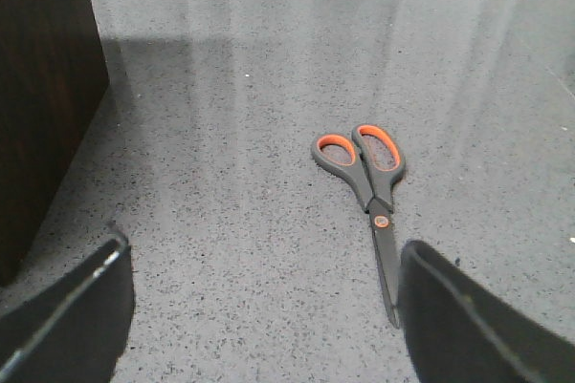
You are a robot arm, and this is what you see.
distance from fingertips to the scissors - 281mm
